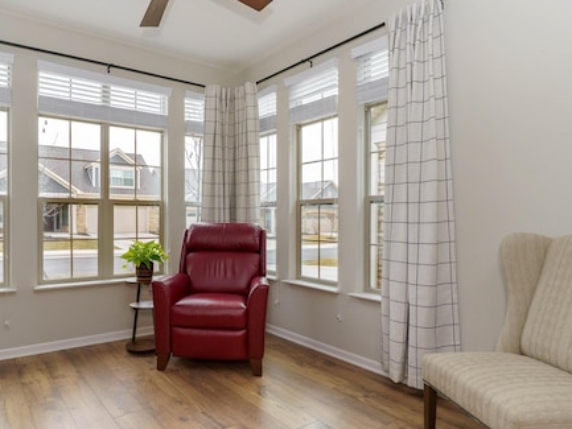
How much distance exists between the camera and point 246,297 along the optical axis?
3.17 meters

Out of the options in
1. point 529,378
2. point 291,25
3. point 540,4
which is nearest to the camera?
point 529,378

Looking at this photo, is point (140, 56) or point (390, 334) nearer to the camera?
point (390, 334)

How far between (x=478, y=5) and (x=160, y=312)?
9.45 feet

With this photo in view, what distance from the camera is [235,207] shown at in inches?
165

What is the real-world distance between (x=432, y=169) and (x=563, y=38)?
35.0 inches

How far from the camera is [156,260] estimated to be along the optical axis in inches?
132

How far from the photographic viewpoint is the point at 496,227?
2.48 meters

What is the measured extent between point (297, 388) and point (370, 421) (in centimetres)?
55

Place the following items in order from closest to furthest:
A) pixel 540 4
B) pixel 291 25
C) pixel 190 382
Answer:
pixel 540 4 → pixel 190 382 → pixel 291 25

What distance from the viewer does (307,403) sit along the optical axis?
2.49m

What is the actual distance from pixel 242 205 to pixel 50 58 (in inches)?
85.2

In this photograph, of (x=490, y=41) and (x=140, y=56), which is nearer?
(x=490, y=41)

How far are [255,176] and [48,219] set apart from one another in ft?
6.34

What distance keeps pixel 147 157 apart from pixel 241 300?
5.86ft

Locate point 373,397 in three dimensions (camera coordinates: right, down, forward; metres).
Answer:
(0.52, 1.14, 2.61)

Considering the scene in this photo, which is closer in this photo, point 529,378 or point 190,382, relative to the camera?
point 529,378

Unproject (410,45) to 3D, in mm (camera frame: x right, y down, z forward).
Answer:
(794, -1107, 2699)

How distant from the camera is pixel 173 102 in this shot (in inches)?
154

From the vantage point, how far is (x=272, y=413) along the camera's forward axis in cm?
234

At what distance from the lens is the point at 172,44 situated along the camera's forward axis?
3.63 meters

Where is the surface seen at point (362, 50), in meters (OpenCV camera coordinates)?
(0.57, -1.25, 3.11)

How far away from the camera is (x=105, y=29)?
3281mm
